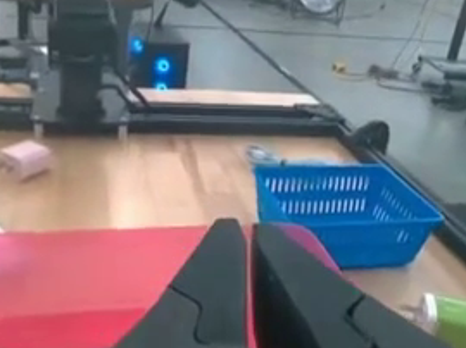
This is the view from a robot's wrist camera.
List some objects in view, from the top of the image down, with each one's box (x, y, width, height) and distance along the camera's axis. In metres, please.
1. black computer tower: [129, 24, 61, 66], 2.829 m
2. blue plastic basket: [254, 165, 188, 104], 0.604 m

